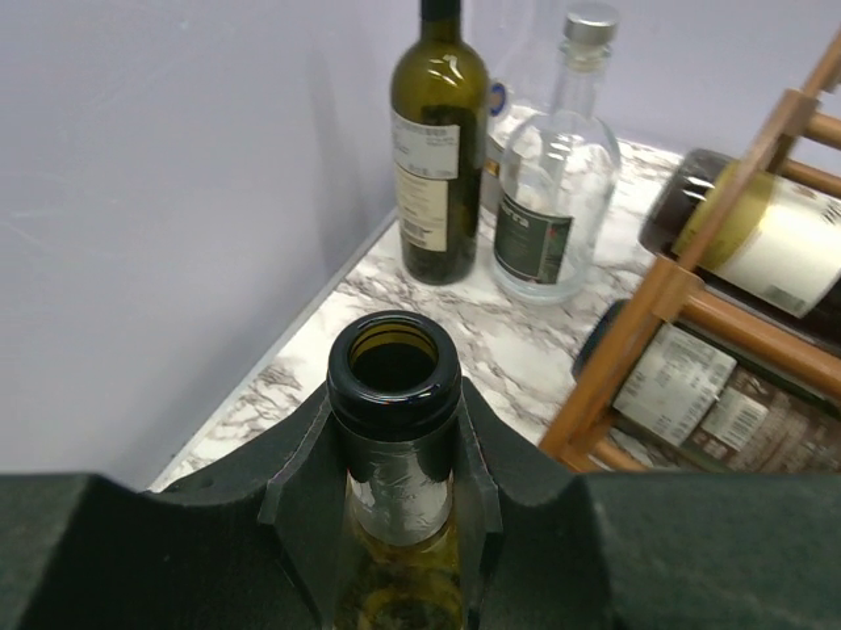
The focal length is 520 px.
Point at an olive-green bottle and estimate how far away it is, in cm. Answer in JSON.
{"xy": [439, 79], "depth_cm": 34.5}
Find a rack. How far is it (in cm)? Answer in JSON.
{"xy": [670, 294], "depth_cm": 19.3}
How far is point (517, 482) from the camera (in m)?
0.07
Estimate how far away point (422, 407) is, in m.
0.10
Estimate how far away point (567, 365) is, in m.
0.45
